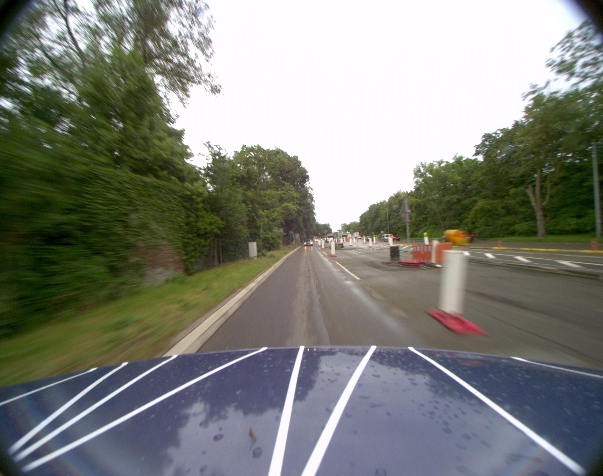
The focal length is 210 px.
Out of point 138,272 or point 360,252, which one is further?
point 360,252

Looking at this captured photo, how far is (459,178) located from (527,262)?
29431mm

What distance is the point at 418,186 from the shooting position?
4515 centimetres

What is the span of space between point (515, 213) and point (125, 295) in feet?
136

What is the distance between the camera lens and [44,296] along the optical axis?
5.04 metres

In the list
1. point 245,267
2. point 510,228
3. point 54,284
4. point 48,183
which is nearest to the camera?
point 48,183

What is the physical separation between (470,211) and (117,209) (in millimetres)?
42147

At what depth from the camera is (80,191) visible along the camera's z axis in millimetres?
6451

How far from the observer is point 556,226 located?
2139 centimetres

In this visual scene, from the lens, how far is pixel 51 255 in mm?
5643

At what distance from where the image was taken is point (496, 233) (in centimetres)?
2781

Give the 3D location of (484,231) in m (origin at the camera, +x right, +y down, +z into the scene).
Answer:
(25.30, -1.22, 29.54)

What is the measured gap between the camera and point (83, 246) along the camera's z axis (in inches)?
255

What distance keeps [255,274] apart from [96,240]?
208 inches

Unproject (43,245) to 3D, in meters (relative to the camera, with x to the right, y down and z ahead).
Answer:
(-7.09, 0.14, 5.79)

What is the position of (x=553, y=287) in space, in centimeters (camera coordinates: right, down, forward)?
(737, 139, 623)

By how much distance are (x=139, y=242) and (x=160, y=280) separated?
1.64m

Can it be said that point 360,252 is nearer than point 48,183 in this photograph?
No

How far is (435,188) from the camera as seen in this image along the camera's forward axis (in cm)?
3645

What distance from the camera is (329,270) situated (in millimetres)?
11044

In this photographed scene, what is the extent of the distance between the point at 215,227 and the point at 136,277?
15.2ft

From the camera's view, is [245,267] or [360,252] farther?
[360,252]

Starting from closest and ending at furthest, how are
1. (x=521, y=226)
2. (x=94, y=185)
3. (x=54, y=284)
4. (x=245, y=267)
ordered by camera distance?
(x=54, y=284) → (x=94, y=185) → (x=245, y=267) → (x=521, y=226)
